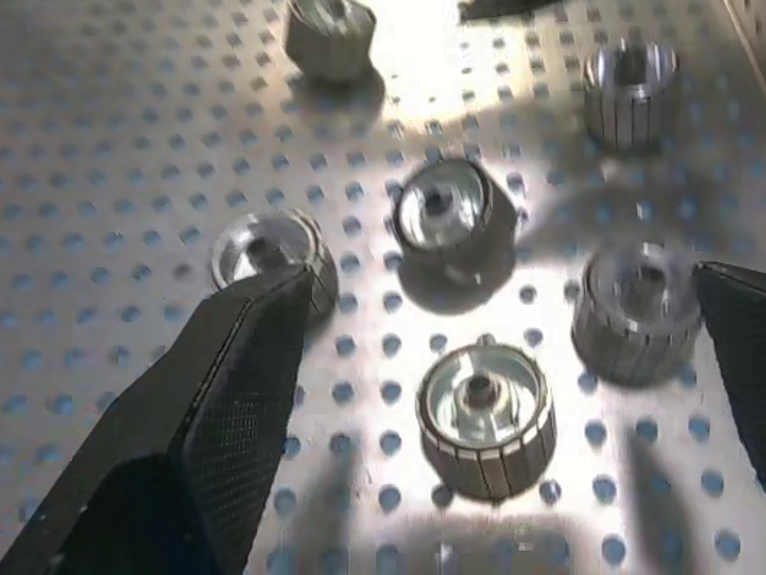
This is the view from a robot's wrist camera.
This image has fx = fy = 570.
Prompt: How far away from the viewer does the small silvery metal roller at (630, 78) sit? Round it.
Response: 0.21 metres

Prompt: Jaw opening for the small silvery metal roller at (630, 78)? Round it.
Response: 0.03 metres

